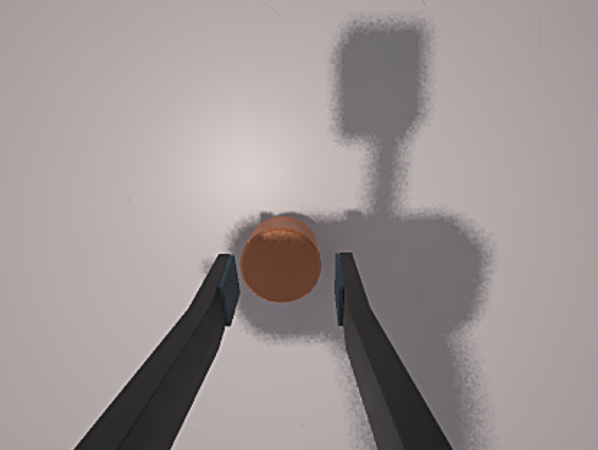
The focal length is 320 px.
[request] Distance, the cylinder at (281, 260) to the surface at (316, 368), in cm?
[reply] 8.0 cm
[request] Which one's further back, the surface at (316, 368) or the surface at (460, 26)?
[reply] the surface at (316, 368)
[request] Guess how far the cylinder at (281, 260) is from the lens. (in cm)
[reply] 14.1 cm
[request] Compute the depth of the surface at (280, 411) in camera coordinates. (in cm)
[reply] 19.1 cm
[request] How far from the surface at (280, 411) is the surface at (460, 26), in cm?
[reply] 21.9 cm
